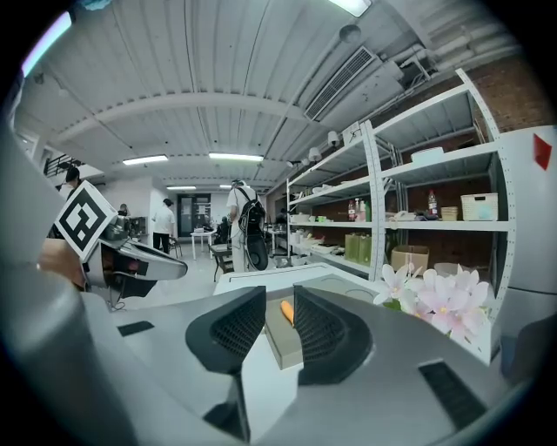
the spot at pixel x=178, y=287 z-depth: 178.6 cm.
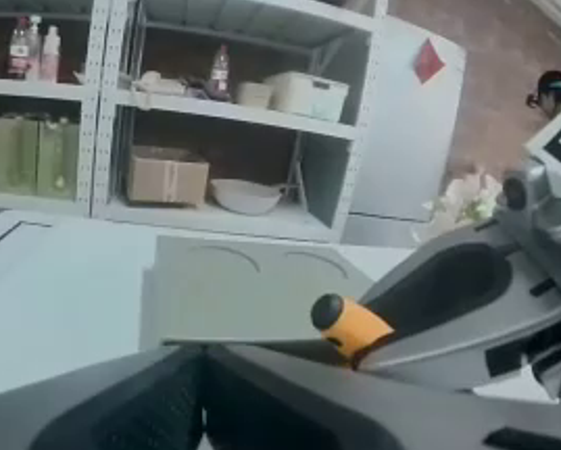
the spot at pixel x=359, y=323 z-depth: 16.0 cm.
